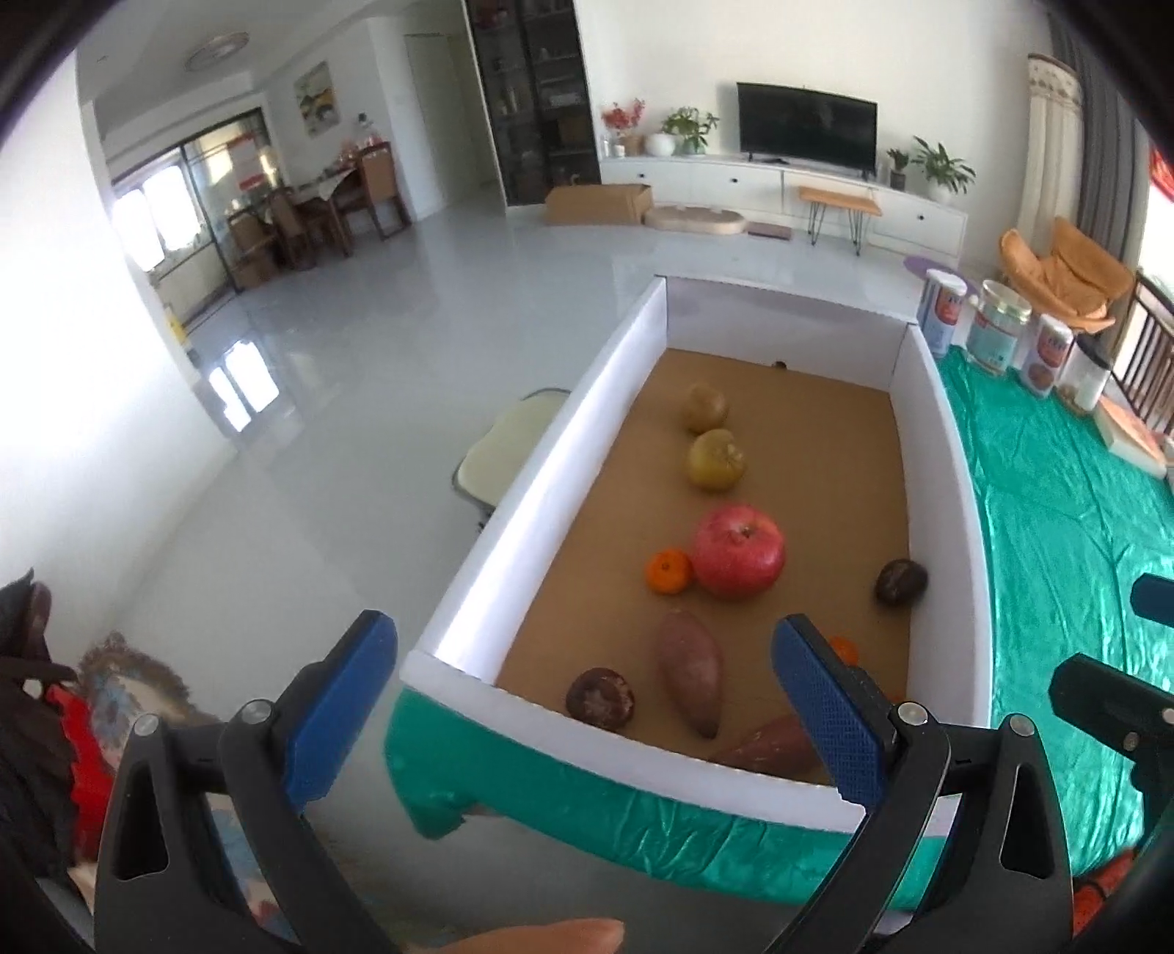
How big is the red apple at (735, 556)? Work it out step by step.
Actual size ≈ 6.5 cm
Endpoints: (713, 595), (760, 512)
Apparent size = √((760 − 713)² + (595 − 512)²) = 95 px
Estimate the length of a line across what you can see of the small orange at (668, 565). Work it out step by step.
Actual size ≈ 3.4 cm
Endpoints: (668, 549), (668, 595)
Apparent size = 595 − 549 = 46 px
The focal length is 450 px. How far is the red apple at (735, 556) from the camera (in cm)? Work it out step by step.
Distance = focal length × actual size ÷ apparent size = 450 × 6.5 ÷ 95 = 30.8 cm
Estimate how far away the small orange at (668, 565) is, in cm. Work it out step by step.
Distance = focal length × actual size ÷ apparent size = 450 × 3.4 ÷ 46 = 33.3 cm
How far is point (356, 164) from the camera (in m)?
2.745
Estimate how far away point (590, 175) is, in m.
2.540
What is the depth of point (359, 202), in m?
2.991
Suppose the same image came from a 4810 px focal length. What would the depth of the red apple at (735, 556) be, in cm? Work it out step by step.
Distance = focal length × actual size ÷ apparent size = 4810 × 6.5 ÷ 95 = 329.1 cm
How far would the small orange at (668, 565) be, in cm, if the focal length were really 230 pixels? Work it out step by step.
Distance = focal length × actual size ÷ apparent size = 230 × 3.4 ÷ 46 = 17.0 cm
